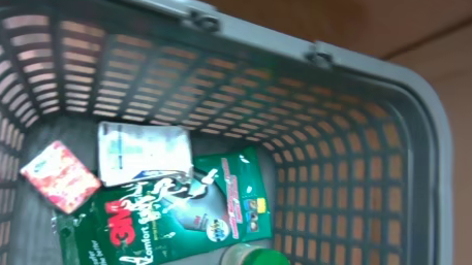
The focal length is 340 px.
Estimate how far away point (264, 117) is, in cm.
40.1
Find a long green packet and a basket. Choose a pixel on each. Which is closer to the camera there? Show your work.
Long green packet: pixel (148, 223), depth ~ 44.3 cm
Basket: pixel (17, 63), depth ~ 26.9 cm
Compare the depths: 26.9 < 44.3
Closer: basket
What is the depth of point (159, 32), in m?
0.237
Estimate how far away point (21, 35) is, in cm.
24.0
